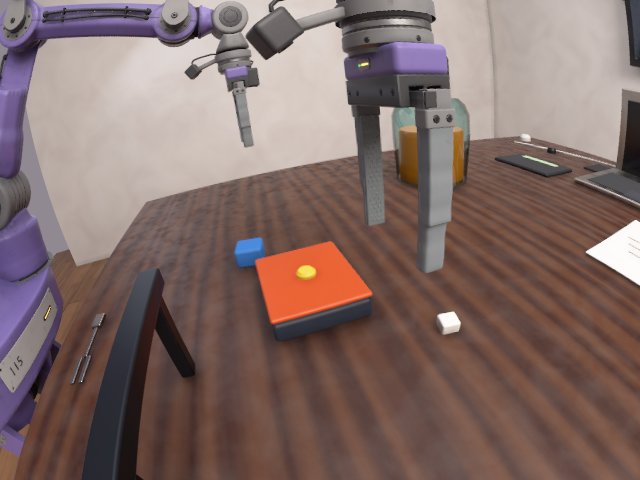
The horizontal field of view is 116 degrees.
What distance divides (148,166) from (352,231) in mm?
2302

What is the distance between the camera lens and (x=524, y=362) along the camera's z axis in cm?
28.5

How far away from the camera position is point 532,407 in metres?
0.23

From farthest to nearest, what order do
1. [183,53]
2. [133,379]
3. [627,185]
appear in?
[183,53] > [627,185] > [133,379]

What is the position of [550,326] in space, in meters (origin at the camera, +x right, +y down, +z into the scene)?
(0.294, 0.110, 0.320)

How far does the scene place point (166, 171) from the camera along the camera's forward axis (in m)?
2.37

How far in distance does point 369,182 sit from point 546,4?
3.32m

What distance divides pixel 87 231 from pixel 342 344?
9.470ft

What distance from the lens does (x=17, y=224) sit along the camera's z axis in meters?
0.42

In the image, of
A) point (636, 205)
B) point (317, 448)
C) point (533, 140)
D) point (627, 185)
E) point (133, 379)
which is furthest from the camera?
point (533, 140)

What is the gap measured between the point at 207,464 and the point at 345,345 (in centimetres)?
20.6

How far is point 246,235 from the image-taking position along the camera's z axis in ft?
2.22

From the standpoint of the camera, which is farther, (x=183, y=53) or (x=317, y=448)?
(x=183, y=53)

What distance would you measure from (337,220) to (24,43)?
2.447 ft

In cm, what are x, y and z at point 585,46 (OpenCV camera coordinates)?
(224.9, -163.9, 164.7)

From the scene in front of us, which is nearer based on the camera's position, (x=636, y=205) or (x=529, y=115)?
(x=636, y=205)

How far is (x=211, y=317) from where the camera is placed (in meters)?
0.43

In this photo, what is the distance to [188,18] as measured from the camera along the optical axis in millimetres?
423

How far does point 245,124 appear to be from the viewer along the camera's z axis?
0.53 m

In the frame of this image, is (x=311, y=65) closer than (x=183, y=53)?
No

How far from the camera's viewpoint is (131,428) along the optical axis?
14.4cm

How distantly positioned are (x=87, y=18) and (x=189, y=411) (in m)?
0.63

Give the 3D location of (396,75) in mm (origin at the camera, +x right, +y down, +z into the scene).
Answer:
(43, -93, 159)
